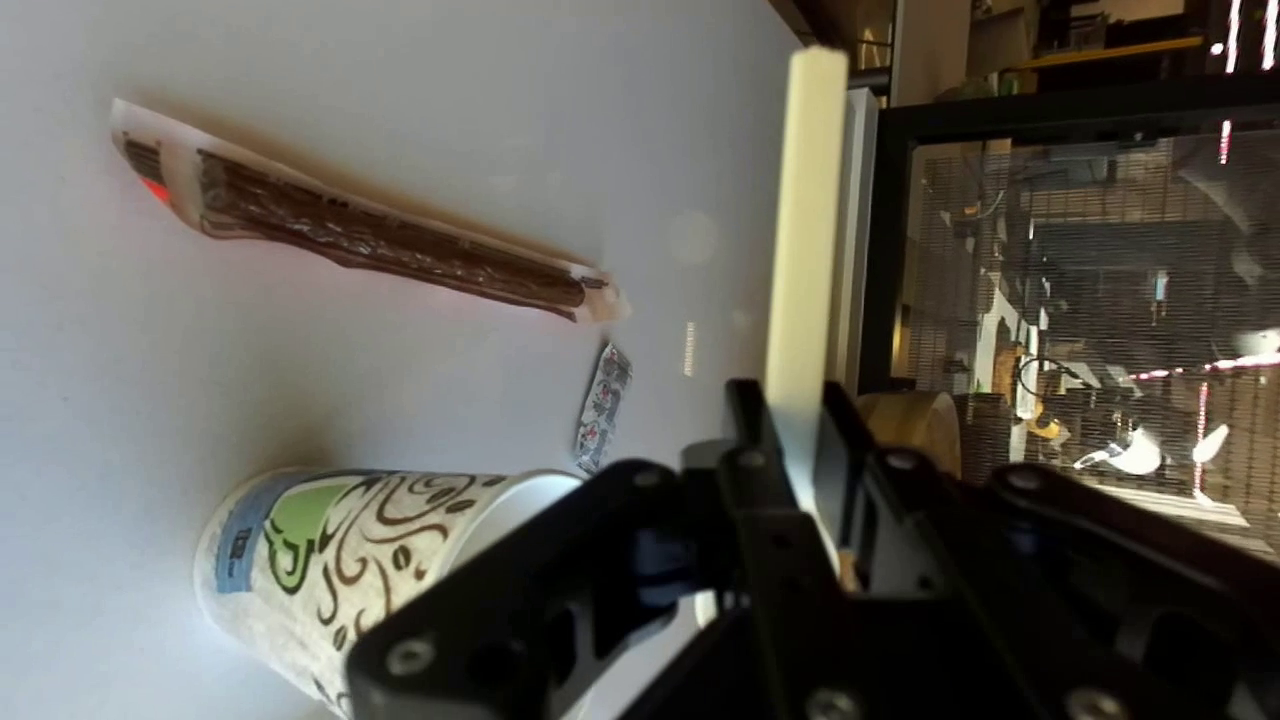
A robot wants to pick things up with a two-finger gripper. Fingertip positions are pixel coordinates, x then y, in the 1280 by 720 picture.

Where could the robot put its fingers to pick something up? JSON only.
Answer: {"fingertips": [[429, 306], [447, 205]]}

